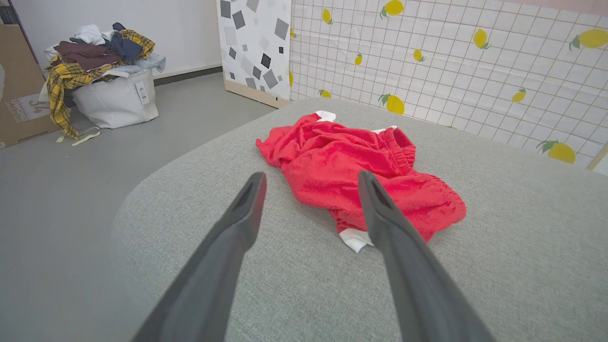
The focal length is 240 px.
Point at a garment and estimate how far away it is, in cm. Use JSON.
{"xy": [91, 56], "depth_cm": 88.1}
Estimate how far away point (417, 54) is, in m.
0.813
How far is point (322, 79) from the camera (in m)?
1.068
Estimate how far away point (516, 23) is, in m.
0.634
